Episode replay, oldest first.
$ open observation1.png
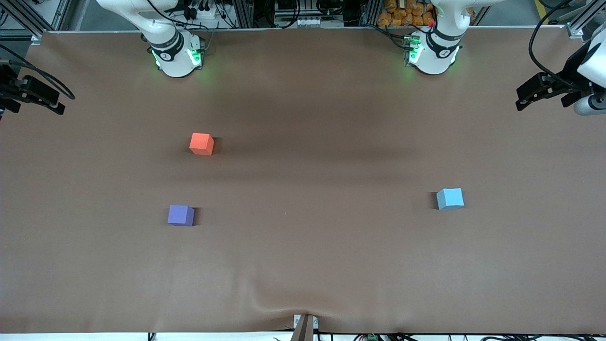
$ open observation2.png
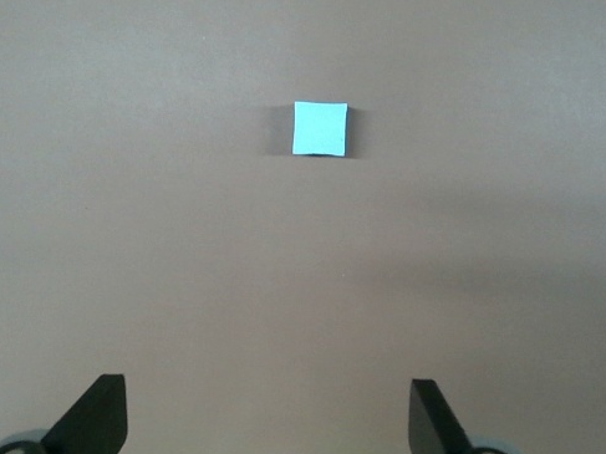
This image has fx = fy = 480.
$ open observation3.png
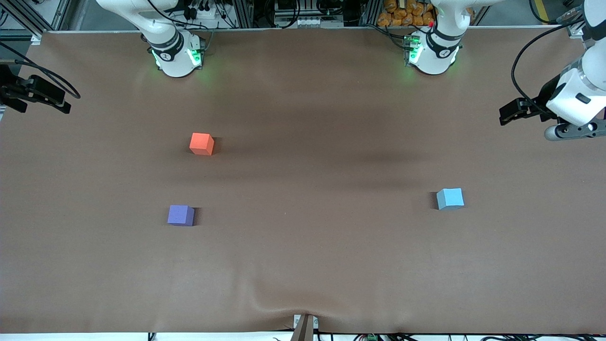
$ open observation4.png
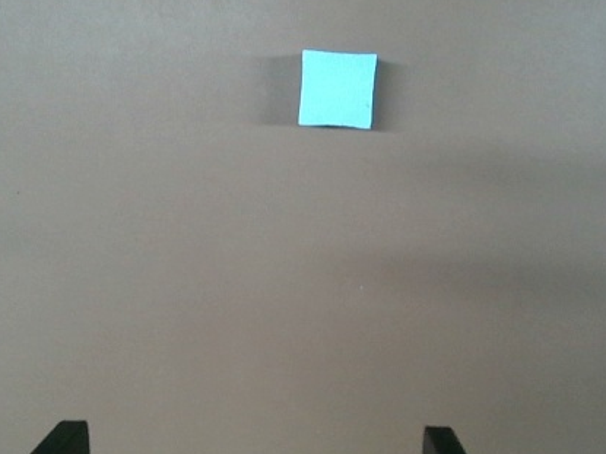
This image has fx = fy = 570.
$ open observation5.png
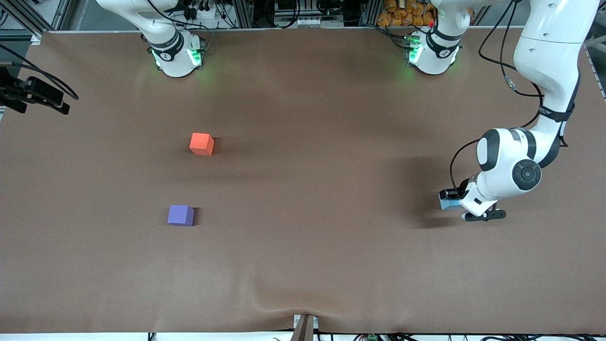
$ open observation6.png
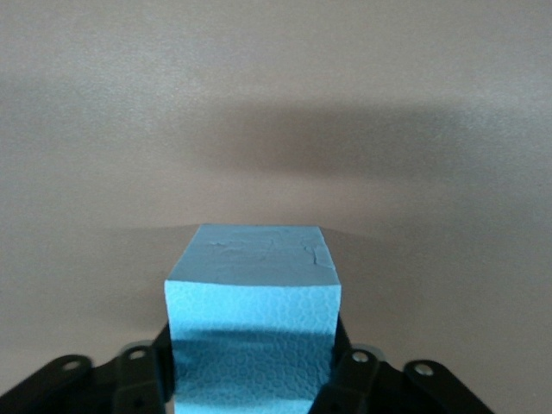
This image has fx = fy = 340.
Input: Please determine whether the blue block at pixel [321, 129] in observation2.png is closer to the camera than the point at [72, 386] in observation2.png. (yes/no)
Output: Yes.
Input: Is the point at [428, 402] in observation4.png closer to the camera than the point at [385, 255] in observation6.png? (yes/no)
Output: No.
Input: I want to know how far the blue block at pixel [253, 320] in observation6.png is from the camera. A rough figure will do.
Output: 116 mm.
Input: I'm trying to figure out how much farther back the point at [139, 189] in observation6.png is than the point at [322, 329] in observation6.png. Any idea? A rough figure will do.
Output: 43 mm.
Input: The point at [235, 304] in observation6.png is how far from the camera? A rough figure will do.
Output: 114 mm.
